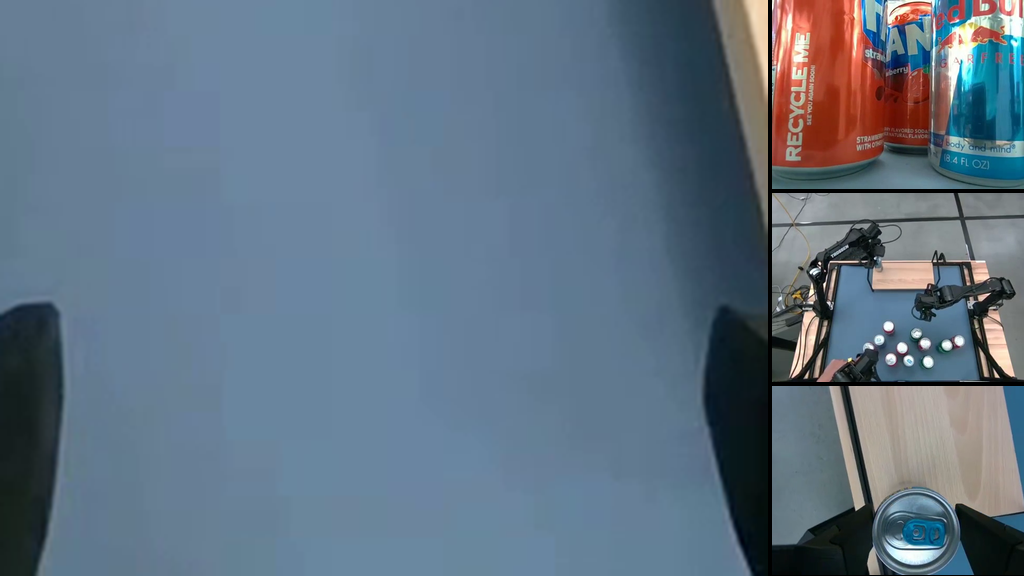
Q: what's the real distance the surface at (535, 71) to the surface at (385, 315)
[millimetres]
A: 75 millimetres.
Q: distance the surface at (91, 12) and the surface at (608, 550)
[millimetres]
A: 192 millimetres.
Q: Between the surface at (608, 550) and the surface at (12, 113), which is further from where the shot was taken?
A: The surface at (608, 550).
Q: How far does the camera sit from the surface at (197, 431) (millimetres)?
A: 274 millimetres.
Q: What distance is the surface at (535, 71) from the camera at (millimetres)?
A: 296 millimetres.
